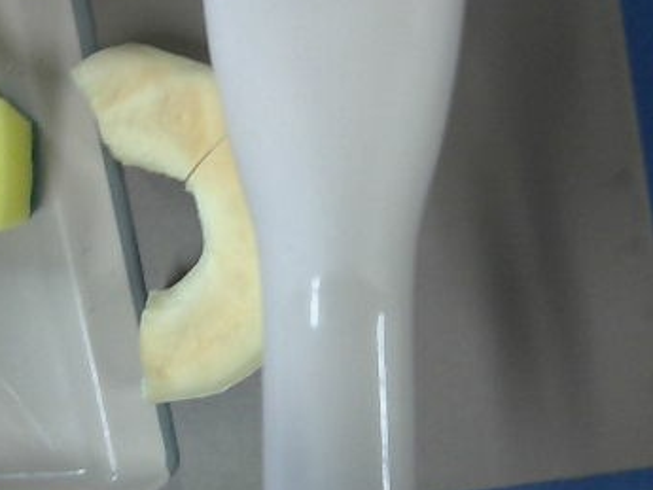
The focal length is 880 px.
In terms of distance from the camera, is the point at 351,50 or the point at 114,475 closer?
the point at 351,50

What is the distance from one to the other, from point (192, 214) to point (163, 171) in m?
0.025

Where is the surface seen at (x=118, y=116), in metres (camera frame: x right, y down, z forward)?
(-0.059, -0.037, 0.247)

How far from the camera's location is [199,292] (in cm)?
25.3

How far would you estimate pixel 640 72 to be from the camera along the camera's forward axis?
0.257 meters

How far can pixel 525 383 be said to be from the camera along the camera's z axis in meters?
0.273

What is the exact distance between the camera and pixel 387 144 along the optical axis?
0.124 m

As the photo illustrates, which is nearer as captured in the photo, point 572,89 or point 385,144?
point 385,144

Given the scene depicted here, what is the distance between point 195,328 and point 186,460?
0.192 feet

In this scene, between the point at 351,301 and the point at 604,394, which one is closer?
the point at 351,301

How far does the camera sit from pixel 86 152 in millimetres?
272

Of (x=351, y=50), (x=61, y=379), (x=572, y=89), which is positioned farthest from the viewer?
(x=61, y=379)

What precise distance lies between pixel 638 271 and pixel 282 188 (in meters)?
0.171

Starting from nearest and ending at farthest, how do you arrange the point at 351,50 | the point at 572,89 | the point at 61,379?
the point at 351,50 < the point at 572,89 < the point at 61,379

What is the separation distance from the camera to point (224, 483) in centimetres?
28.6

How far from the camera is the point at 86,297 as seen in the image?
0.912ft

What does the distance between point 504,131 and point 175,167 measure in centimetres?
9.7

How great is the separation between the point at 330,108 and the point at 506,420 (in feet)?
0.585

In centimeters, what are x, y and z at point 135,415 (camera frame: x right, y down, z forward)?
(-6.2, 5.5, 28.1)

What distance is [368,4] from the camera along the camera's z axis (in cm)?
12.0

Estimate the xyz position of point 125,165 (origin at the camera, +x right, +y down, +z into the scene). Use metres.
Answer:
(-0.064, -0.025, 0.275)

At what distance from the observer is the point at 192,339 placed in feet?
0.829
